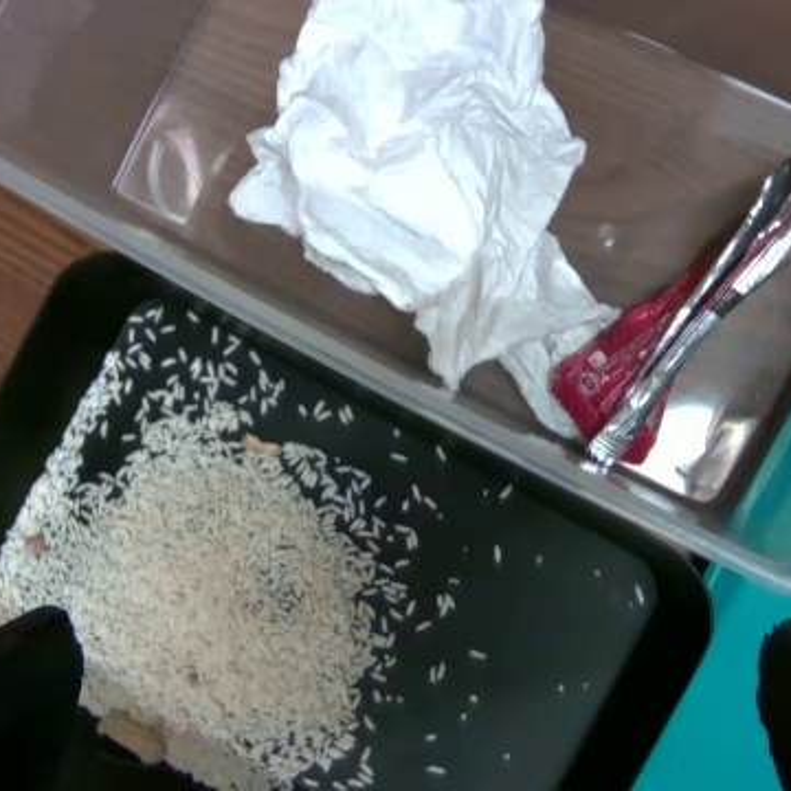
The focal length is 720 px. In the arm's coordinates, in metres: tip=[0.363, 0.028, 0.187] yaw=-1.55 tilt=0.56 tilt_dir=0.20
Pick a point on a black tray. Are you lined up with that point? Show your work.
Black tray: pixel (550, 616)
Where the gripper would land: (476, 529)
Error right in the picture ≈ 0.028 m
Error up in the picture ≈ -0.034 m
Picture right, in the arm's axes = (cos(yaw), sin(yaw)) = (cos(-1.55), sin(-1.55)) = (0.021, -1.000)
Picture up, in the arm's axes = (-sin(yaw), cos(yaw)) = (1.000, 0.021)
Move = error right · picture right + error up · picture up = 0.028 · (0.021, -1.000) + (-0.034) · (1.000, 0.021) = (-0.033, -0.029) m
Goal = tip + move = (0.363, 0.028) + (-0.033, -0.029) = (0.330, -0.001) m
Length of the move = √((-0.033)² + (-0.029)²) = 0.044 m
Lined up (within 0.02 m)? 0.044 ≥ 0.02, so no
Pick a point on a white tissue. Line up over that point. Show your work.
White tissue: pixel (418, 152)
Where the gripper would land: (476, 529)
Error right in the picture ≈ -0.021 m
Error up in the picture ≈ 0.142 m
Picture right, in the arm's axes = (cos(yaw), sin(yaw)) = (cos(-1.55), sin(-1.55)) = (0.021, -1.000)
Picture up, in the arm's axes = (-sin(yaw), cos(yaw)) = (1.000, 0.021)
Move = error right · picture right + error up · picture up = -0.021 · (0.021, -1.000) + 0.142 · (1.000, 0.021) = (0.142, 0.024) m
Goal = tip + move = (0.363, 0.028) + (0.142, 0.024) = (0.505, 0.052) m
Length of the move = √(0.142² + 0.024²) = 0.144 m
Already lined up (within 0.02 m)? 0.144 ≥ 0.02, so no
